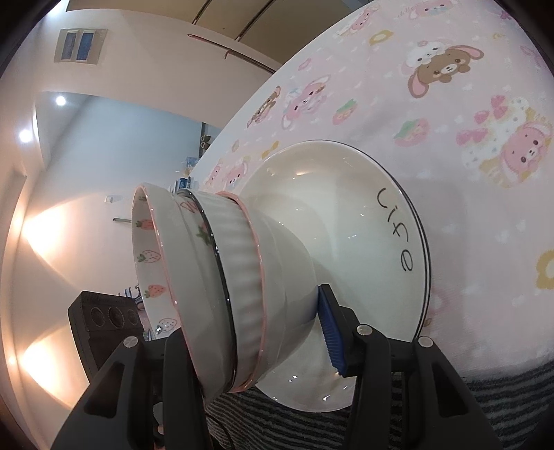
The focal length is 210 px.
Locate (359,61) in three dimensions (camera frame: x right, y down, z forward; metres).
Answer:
(0.092, -0.189, 0.164)

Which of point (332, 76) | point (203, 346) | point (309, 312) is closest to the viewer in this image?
point (203, 346)

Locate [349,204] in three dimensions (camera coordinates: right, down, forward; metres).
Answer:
(0.045, -0.018, 0.127)

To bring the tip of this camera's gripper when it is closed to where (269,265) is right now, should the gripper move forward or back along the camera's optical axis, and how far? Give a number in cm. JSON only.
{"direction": "back", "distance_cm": 4.6}

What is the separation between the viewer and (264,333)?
0.242 ft

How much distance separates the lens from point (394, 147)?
0.449 feet

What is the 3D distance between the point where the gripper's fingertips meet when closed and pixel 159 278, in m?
0.09

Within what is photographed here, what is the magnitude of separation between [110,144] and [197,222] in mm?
3244

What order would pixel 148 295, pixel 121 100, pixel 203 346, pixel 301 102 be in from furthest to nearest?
pixel 121 100, pixel 301 102, pixel 148 295, pixel 203 346

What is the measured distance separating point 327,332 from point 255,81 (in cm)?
173.5

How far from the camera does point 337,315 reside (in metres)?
0.09

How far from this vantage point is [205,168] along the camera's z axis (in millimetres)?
493

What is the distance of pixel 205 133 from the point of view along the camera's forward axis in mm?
3160

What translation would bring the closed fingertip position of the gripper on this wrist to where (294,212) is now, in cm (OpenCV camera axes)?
(1.3, -5.3, 4.2)

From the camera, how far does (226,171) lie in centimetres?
38.1

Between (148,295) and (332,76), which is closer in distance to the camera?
(148,295)

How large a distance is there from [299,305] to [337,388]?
0.07 metres

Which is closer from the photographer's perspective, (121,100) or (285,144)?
(285,144)

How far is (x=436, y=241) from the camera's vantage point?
4.27 inches

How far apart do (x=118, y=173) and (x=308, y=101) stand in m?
2.84

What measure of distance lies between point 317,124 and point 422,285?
193 millimetres

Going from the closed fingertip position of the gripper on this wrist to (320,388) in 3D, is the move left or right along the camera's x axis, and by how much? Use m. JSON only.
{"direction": "right", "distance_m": 0.028}

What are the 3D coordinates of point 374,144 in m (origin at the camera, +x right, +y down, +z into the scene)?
(0.080, -0.074, 0.152)

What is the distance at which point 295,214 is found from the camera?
0.17 m

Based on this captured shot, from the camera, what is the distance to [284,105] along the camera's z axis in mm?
262

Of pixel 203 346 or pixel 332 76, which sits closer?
pixel 203 346
